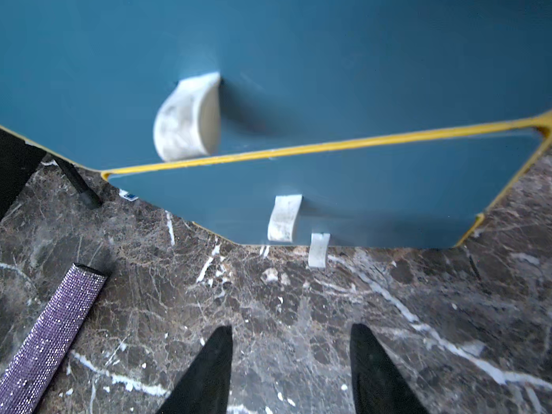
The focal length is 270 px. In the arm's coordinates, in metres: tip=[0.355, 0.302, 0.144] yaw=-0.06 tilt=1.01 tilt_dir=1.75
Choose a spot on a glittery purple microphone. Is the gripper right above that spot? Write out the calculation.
Glittery purple microphone: pixel (42, 344)
Going straight down, the gripper lands at: (345, 340)
Error right in the picture ≈ -0.291 m
Error up in the picture ≈ -0.007 m
Picture right, in the arm's axes = (cos(yaw), sin(yaw)) = (cos(-0.06), sin(-0.06)) = (0.998, -0.060)
Picture up, in the arm's axes = (-sin(yaw), cos(yaw)) = (0.060, 0.998)
Move = error right × picture right + error up × picture up = -0.291 × (0.998, -0.060) + (-0.007) × (0.060, 0.998) = (-0.291, 0.010) m
Goal = tip + move = (0.355, 0.302) + (-0.291, 0.010) = (0.064, 0.312) m
Distance to move = √((-0.291)² + 0.010²) = 0.291 m
Lined up (within 0.02 m)? 0.291 ≥ 0.02, so no
